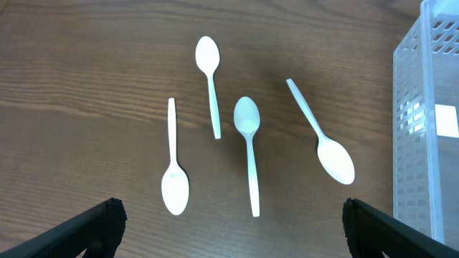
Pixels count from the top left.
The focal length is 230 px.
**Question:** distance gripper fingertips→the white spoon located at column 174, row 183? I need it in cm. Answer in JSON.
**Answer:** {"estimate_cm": 23.8}

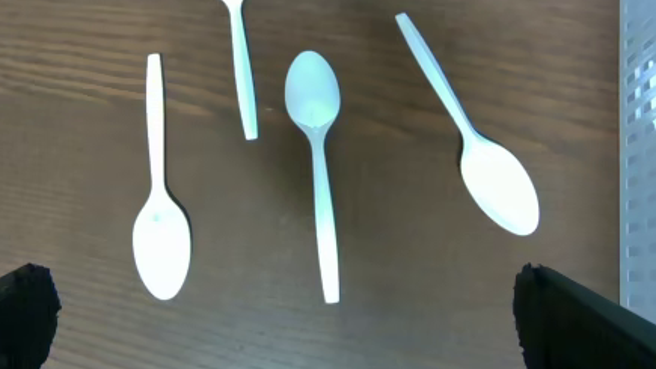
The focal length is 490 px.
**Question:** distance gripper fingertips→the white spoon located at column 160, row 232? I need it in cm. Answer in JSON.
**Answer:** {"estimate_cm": 23.8}

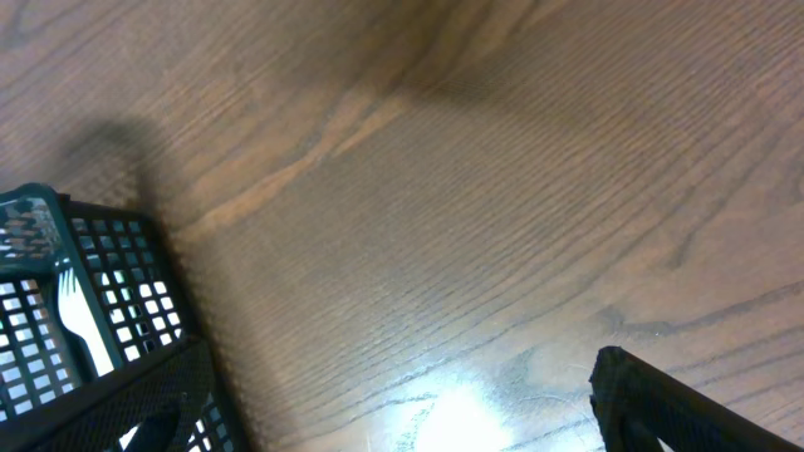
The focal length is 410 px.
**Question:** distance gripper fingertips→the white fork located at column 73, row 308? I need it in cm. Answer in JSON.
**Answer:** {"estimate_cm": 34.1}

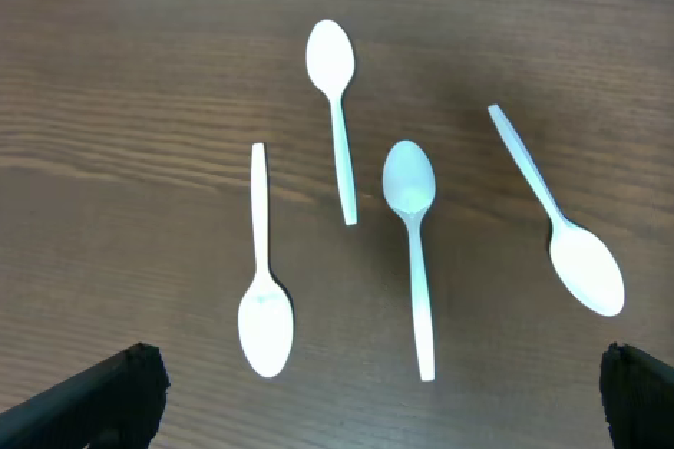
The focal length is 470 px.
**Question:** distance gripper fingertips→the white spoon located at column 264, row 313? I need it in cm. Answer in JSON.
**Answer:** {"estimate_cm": 23.8}

